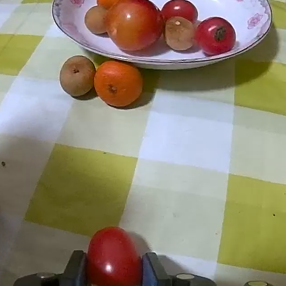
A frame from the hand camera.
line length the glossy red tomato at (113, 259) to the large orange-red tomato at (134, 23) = 17.3 cm
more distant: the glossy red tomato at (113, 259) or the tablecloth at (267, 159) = the tablecloth
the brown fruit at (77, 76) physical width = 2.5 cm
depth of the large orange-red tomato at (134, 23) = 22.4 cm
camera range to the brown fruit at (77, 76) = 22.2 cm
